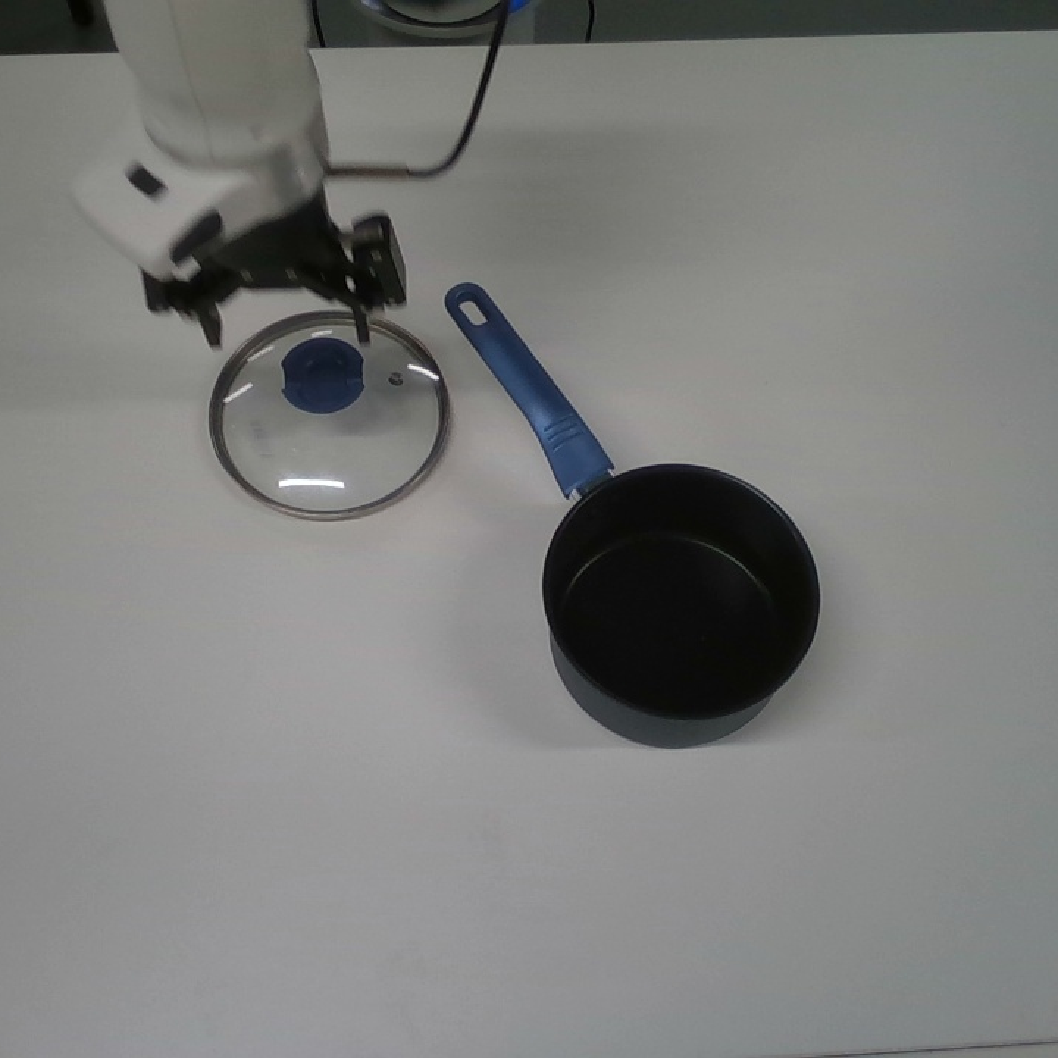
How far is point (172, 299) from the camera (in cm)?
78.7
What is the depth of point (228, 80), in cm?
58.2
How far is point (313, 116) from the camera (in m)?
0.645
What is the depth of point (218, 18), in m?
0.552
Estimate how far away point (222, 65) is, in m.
0.573
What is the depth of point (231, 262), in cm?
71.6
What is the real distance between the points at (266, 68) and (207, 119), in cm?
4.1
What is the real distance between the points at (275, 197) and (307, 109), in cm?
4.8
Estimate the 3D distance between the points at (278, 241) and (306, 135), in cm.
7.5
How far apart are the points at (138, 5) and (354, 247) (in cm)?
22.7
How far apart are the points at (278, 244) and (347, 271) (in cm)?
8.9
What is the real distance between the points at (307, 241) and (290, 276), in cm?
4.3
